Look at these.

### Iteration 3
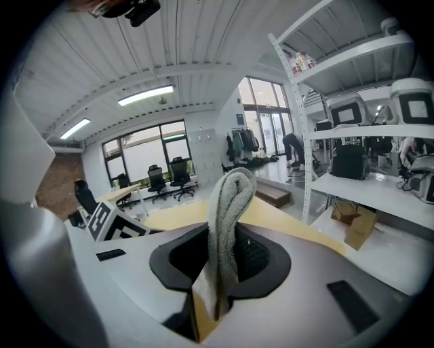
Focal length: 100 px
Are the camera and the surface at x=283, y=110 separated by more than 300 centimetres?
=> yes
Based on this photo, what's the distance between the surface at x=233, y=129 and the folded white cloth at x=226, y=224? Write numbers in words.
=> three hundred ninety-two centimetres

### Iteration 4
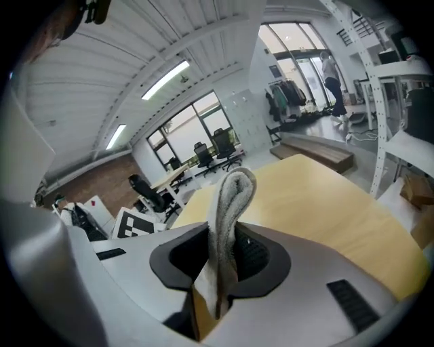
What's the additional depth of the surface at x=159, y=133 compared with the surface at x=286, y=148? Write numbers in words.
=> one hundred seventy-four centimetres
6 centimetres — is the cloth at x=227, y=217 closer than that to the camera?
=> no
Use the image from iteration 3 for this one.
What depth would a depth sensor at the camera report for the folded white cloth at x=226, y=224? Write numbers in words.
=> nine centimetres
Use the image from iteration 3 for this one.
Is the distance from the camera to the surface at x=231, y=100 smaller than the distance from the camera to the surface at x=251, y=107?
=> yes
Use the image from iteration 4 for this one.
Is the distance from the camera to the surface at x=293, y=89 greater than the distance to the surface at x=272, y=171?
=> yes
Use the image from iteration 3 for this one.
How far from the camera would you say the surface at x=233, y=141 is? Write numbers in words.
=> three hundred fifty-three centimetres
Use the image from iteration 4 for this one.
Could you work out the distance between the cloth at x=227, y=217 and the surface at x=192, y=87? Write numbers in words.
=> three hundred ninety-seven centimetres
